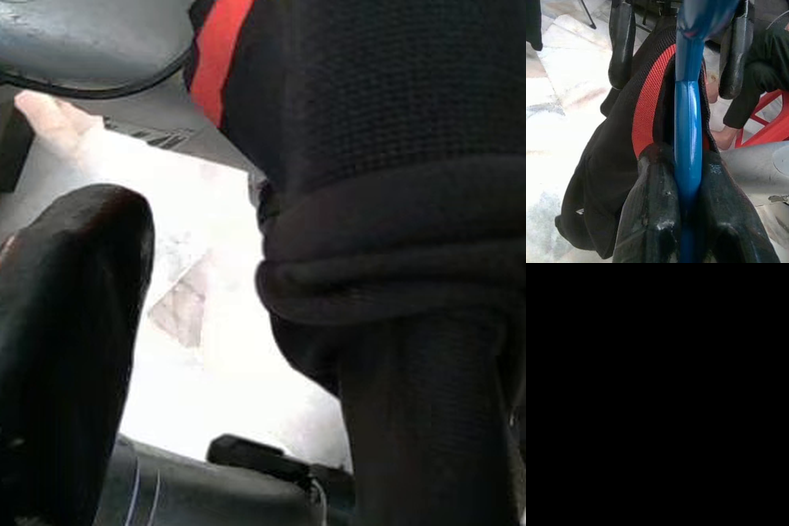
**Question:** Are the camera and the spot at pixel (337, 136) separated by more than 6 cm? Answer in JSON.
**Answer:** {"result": true}

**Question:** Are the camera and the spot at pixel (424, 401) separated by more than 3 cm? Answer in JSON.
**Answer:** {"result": true}

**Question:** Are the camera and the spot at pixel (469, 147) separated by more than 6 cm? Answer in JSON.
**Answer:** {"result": true}

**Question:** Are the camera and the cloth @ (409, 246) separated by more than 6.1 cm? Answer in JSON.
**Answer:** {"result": true}

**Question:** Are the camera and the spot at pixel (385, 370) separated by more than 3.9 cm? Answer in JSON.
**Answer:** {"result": true}

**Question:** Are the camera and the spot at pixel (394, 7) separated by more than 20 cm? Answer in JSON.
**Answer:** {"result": false}

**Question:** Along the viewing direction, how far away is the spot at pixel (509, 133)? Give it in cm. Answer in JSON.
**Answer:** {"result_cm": 8}

